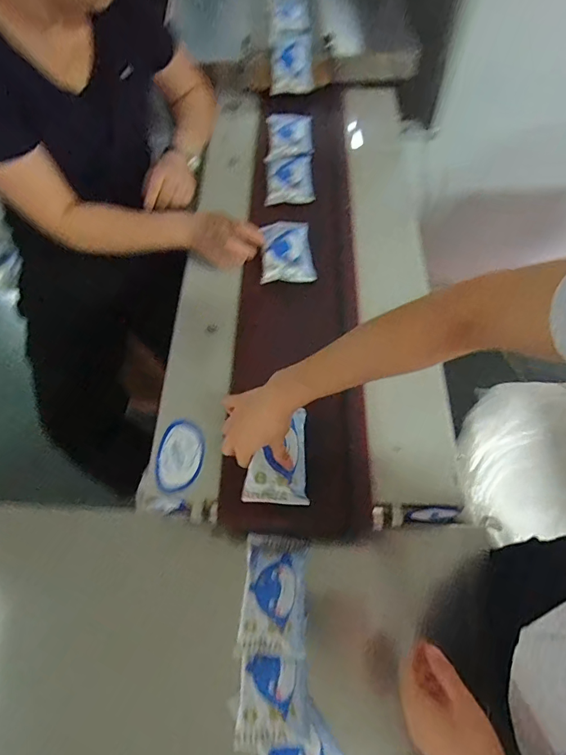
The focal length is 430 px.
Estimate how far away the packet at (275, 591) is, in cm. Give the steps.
Edges: (274, 541), (269, 653)
Real size ≈ 14.6 cm
Size in pixels = √((274 − 269)² + (653 − 541)²) = 112 px
Distance from the camera = focal length × real size / size in pixels = 430 × 14.6 / 112 = 56.1 cm
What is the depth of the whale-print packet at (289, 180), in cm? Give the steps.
Edges: (291, 157), (291, 205)
Real size ≈ 9.5 cm
Size in pixels = 205 − 157 = 48 px
Distance from the camera = focal length × real size / size in pixels = 430 × 9.5 / 48 = 85.1 cm
